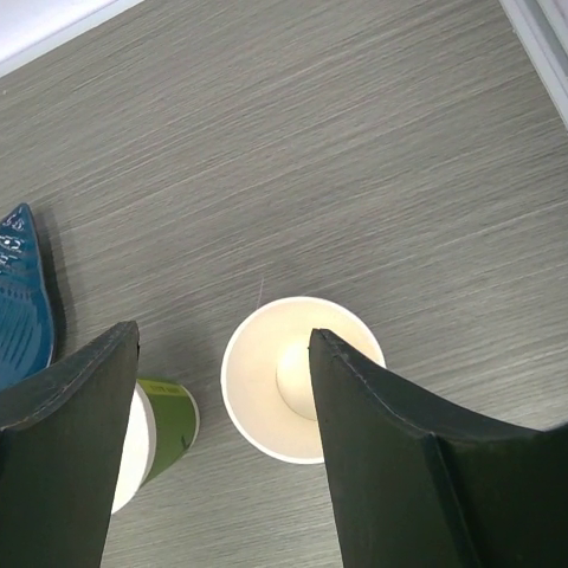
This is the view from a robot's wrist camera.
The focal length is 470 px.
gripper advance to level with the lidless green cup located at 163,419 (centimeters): 3
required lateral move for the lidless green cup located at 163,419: left
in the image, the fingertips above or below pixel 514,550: above
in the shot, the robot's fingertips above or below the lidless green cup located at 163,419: above
